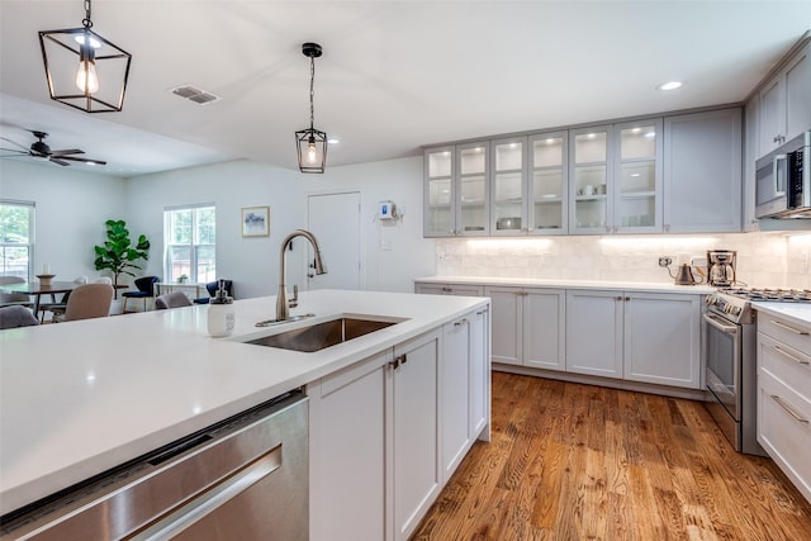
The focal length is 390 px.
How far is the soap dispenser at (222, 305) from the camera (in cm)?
137.0
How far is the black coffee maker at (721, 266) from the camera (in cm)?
323.4
